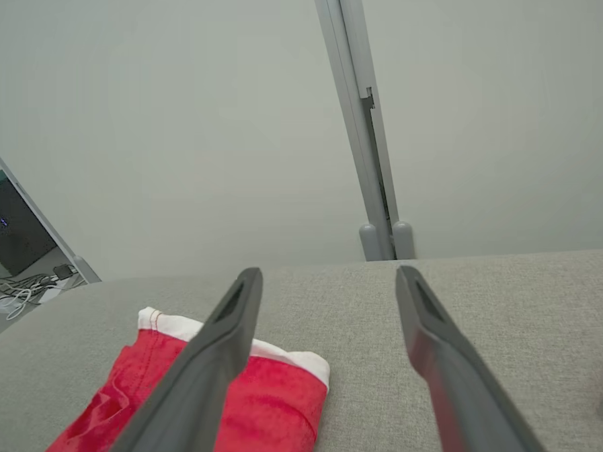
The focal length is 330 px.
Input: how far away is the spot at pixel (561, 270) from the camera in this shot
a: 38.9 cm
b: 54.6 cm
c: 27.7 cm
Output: c: 27.7 cm
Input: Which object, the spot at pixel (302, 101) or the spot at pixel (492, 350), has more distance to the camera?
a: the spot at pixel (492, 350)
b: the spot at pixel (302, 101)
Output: b: the spot at pixel (302, 101)
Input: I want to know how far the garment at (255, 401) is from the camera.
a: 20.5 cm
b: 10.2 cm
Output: a: 20.5 cm
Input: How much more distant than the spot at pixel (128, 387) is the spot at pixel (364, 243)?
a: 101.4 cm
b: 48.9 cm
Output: b: 48.9 cm
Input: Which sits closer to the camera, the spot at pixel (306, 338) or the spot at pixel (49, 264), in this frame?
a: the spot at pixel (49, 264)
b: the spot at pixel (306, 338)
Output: b: the spot at pixel (306, 338)
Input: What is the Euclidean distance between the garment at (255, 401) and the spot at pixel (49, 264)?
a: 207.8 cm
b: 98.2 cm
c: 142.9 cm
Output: a: 207.8 cm
